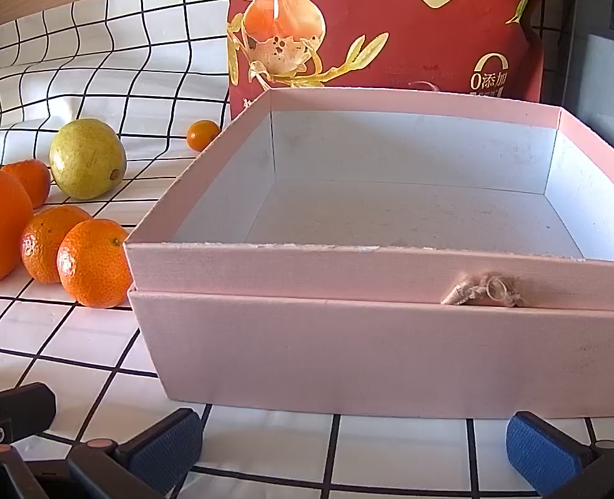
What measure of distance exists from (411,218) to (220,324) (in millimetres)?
162

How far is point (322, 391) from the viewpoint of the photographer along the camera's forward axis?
14.8cm

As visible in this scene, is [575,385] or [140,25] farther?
[140,25]

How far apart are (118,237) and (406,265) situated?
0.468ft

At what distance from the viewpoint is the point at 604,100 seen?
0.787 feet

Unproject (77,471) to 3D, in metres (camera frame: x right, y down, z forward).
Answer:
(-0.043, 0.039, 0.071)

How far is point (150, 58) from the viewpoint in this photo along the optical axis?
1.422 feet

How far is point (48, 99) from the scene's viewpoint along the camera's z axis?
40.2 cm

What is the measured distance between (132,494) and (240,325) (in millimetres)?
74

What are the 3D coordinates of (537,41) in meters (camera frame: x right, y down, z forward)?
(0.145, -0.141, 0.257)

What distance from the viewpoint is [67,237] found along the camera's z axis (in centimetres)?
20.2

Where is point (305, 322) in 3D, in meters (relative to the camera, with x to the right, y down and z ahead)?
(-0.001, 0.021, 0.132)

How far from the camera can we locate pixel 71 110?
15.53 inches

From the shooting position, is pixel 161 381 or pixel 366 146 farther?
pixel 366 146

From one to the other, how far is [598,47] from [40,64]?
51.8 cm

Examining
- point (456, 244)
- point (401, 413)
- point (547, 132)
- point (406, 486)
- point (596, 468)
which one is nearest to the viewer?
point (596, 468)

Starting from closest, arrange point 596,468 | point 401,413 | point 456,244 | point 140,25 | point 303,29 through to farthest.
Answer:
point 596,468 < point 401,413 < point 456,244 < point 303,29 < point 140,25

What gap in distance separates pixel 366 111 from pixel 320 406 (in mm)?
196

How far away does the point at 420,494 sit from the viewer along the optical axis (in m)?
0.126

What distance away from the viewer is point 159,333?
0.143 m

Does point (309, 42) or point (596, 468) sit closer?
point (596, 468)

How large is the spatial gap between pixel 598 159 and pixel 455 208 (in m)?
0.095

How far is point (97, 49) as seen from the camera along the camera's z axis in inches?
17.32
